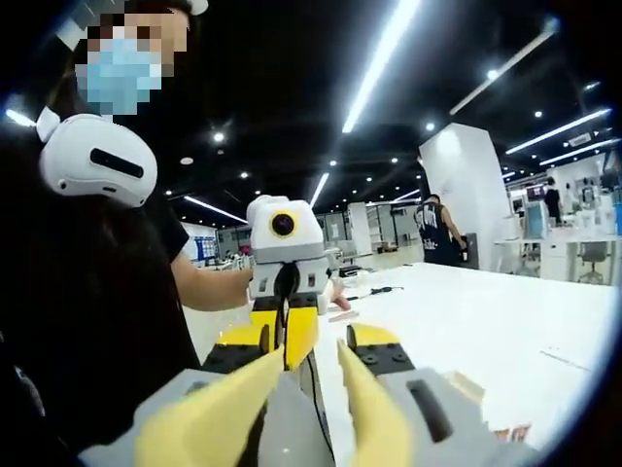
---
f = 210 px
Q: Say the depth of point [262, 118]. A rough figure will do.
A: 243 centimeters
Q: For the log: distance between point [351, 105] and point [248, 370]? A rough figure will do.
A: 252 centimeters
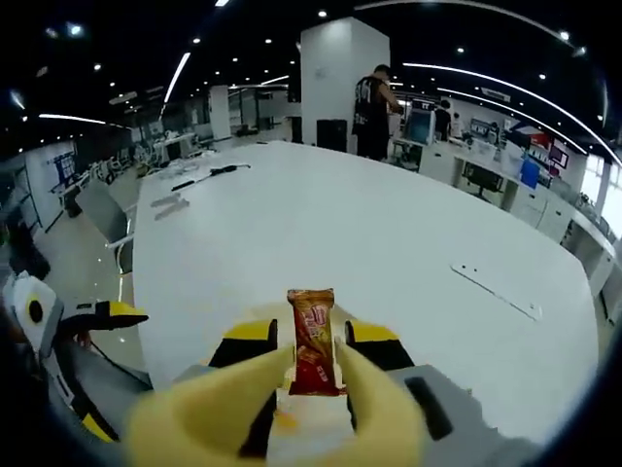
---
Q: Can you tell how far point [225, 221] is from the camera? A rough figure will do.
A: 54 centimeters
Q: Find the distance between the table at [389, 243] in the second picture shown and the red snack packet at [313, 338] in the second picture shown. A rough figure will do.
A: 37 centimeters
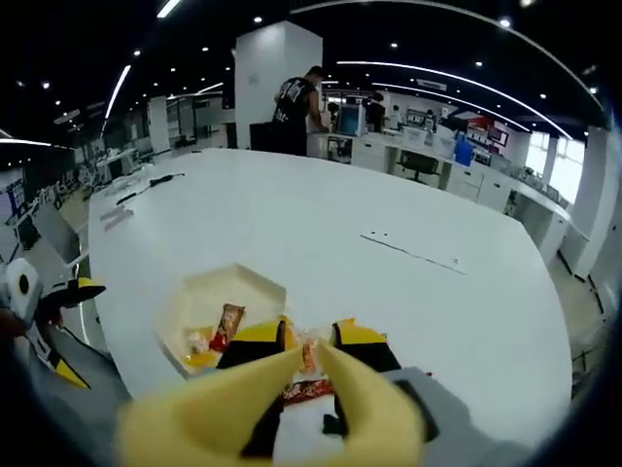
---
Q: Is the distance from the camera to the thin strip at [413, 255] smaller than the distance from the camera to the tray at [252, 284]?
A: nope
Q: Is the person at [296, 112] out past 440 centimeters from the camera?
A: nope
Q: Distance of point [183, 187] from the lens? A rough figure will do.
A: 78 centimeters
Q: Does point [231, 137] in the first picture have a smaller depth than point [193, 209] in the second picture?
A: nope
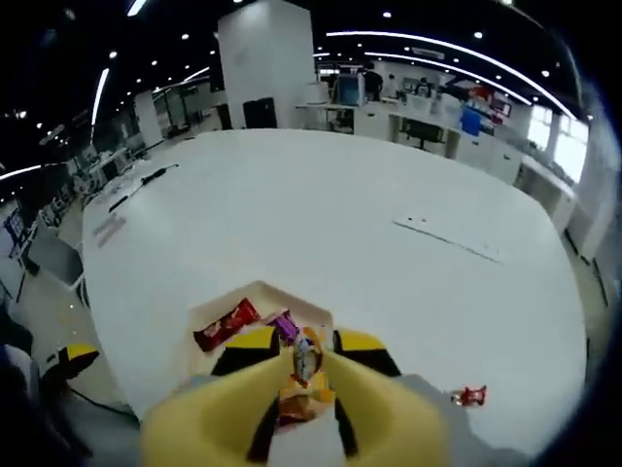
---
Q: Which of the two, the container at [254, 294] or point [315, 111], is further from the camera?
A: point [315, 111]
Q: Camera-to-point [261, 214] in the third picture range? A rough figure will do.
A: 57 centimeters
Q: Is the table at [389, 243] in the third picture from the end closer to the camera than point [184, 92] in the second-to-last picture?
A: yep
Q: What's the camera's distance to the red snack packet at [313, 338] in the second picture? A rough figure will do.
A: 12 centimeters
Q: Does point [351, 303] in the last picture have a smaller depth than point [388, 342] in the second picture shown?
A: nope
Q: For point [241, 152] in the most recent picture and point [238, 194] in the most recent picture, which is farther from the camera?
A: point [241, 152] in the most recent picture
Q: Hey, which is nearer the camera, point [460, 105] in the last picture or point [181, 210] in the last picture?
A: point [181, 210] in the last picture
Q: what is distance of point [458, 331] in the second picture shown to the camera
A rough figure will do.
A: 25 centimeters
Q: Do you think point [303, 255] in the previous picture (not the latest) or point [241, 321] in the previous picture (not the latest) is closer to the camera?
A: point [241, 321] in the previous picture (not the latest)
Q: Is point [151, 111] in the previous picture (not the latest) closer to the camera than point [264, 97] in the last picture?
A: nope
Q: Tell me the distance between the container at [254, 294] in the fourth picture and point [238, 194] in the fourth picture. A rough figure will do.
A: 33 centimeters
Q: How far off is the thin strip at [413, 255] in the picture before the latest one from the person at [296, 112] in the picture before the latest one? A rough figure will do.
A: 218 centimeters
